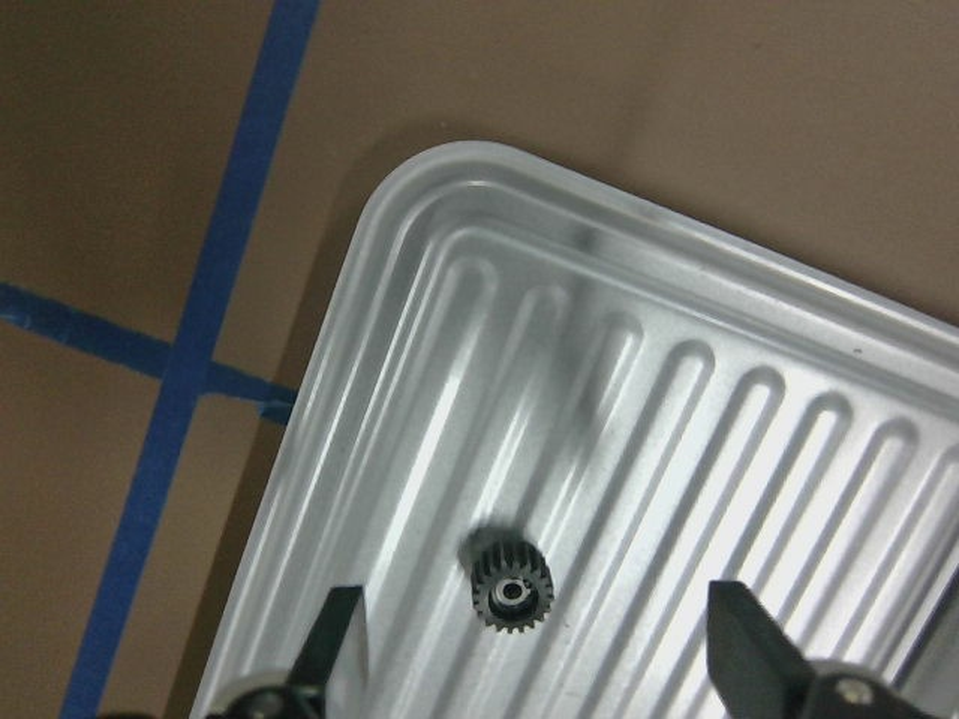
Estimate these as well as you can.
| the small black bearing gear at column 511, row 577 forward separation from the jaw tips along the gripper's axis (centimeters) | 1.9 |
